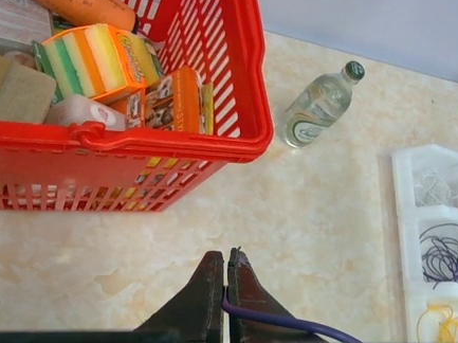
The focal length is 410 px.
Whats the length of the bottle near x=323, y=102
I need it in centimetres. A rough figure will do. 16cm
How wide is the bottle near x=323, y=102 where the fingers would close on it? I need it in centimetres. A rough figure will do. 6cm
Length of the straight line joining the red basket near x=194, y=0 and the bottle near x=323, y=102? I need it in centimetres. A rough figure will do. 22cm
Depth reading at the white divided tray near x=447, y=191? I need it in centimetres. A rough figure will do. 74cm
